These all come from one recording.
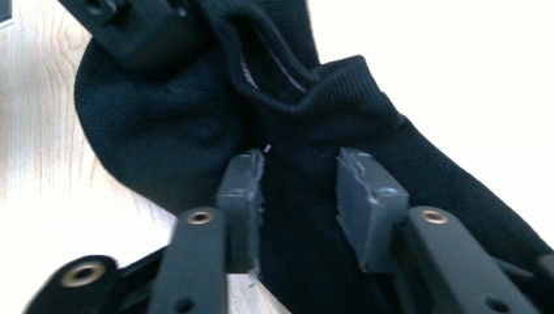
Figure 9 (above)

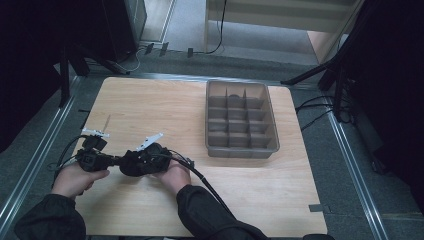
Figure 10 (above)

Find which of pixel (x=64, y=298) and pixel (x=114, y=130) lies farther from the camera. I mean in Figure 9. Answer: Pixel (x=114, y=130) is the farther one.
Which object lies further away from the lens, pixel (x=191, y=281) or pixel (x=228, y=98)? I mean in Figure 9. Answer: pixel (x=228, y=98)
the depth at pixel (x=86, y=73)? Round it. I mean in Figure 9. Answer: Roughly 9 cm.
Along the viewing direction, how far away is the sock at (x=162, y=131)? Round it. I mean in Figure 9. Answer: I'd estimate 9 cm.
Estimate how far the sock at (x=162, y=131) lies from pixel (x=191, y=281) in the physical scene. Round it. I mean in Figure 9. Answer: They're about 5 cm apart.
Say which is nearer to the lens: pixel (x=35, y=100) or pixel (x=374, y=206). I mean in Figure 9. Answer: Pixel (x=374, y=206), I think.
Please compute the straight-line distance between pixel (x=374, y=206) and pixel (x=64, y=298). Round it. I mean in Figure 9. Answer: Around 6 cm.
